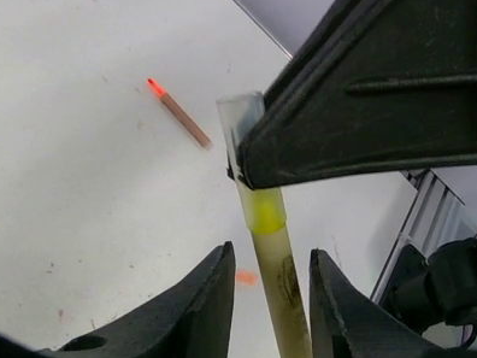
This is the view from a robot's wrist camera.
How big is the sideways gap from the hand to the yellow pen at (287, 321), and which way? Just about 0.5 centimeters right.
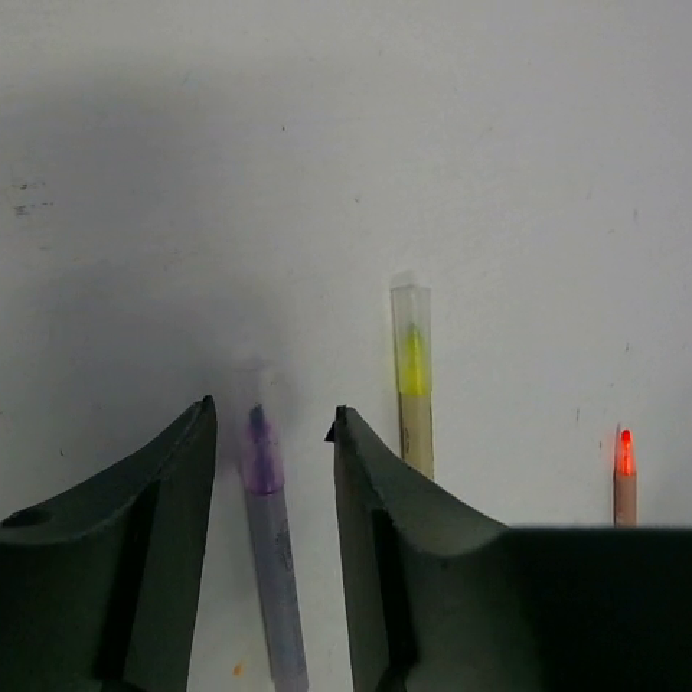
How big is the sideways gap from the hand to the yellow pen at (413, 382), and which way? Just about 4.7 centimeters right.
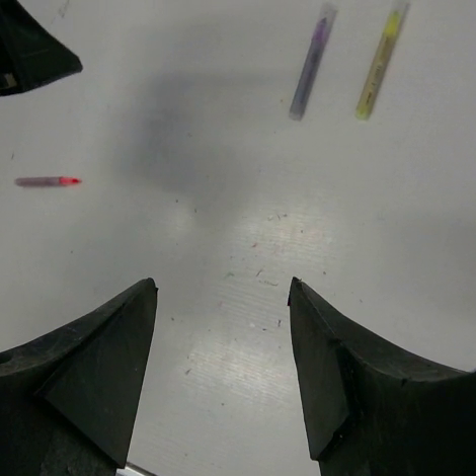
How big is the sideways gap from the hand to the dark purple pen at (310, 63), and which way? Just about 7.9 centimeters right.
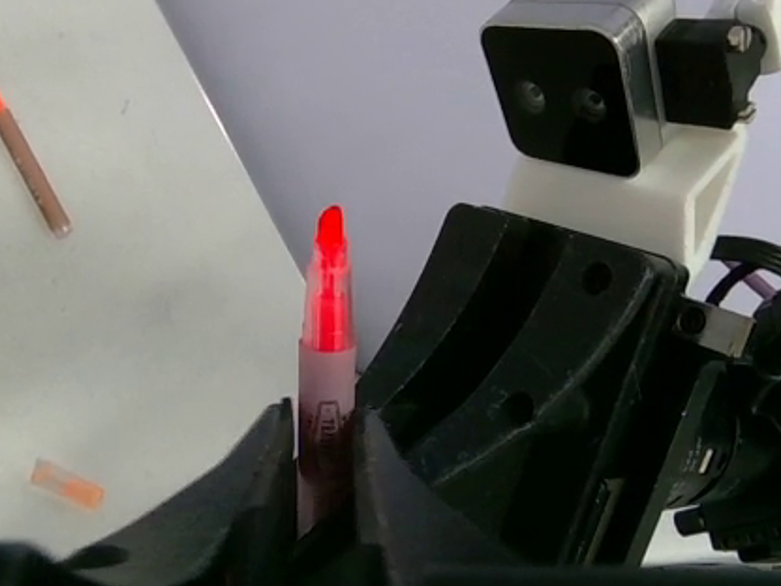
How big is the sideways gap from the hand to the orange-red pen at (21, 158), and which way? Just about 20.0 centimeters left.
